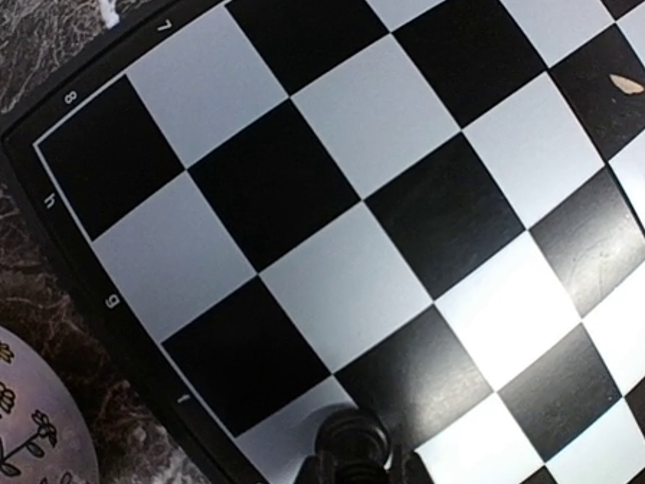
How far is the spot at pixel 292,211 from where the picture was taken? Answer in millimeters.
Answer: about 121 millimeters
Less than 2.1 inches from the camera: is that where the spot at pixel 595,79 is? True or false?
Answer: false
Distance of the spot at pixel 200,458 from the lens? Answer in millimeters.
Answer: about 123 millimeters
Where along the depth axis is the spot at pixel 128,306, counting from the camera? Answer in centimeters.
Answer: about 12.0 centimeters
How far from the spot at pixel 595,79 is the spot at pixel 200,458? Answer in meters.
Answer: about 0.153 meters
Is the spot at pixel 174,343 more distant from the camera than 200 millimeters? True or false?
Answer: false
